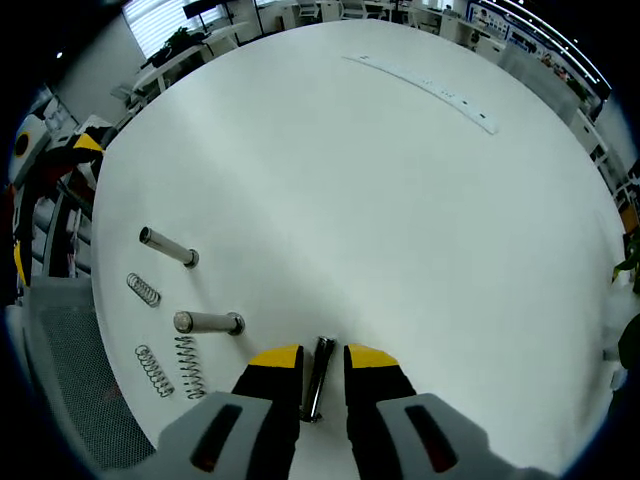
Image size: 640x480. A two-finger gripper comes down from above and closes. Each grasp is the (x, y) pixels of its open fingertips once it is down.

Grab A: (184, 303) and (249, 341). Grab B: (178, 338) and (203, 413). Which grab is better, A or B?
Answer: A

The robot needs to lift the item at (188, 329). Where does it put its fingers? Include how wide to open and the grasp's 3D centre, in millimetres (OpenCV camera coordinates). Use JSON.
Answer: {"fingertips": [[212, 296], [214, 351]], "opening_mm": 34, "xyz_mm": [-68, 47, 110]}

